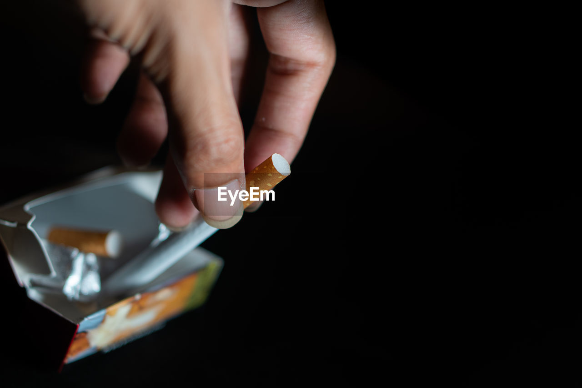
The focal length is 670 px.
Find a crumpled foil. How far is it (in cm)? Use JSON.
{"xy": [70, 274], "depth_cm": 20.6}
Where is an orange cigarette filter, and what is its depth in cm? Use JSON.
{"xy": [87, 240], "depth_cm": 21.8}
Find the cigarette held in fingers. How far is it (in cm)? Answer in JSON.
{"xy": [241, 192], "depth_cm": 18.3}
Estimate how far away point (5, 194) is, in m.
0.264
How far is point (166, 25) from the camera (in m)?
0.157
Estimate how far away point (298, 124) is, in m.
0.235
